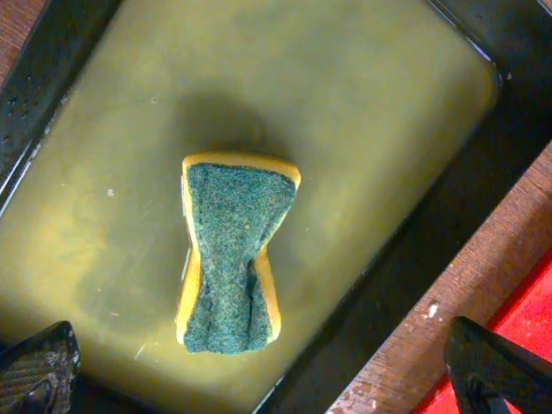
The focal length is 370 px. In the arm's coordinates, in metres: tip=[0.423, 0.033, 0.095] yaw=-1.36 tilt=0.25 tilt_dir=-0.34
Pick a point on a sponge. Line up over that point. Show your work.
Sponge: at (238, 185)
Going straight down, the gripper lands at: (240, 241)
Offset right in the image: about -0.001 m
Offset up in the image: about 0.026 m
Image right, in the arm's axes = (cos(yaw), sin(yaw)) = (cos(-1.36), sin(-1.36)) = (0.209, -0.978)
Image up, in the arm's axes = (-sin(yaw), cos(yaw)) = (0.978, 0.209)
Move = offset right * image right + offset up * image up = -0.001 * (0.209, -0.978) + 0.026 * (0.978, 0.209) = (0.025, 0.006) m
New position = tip + move = (0.423, 0.033) + (0.025, 0.006) = (0.448, 0.039) m
Length of the move = sqrt(0.025^2 + 0.006^2) = 0.026 m
Lined up already (within 0.02 m)? 0.026 >= 0.02, so no
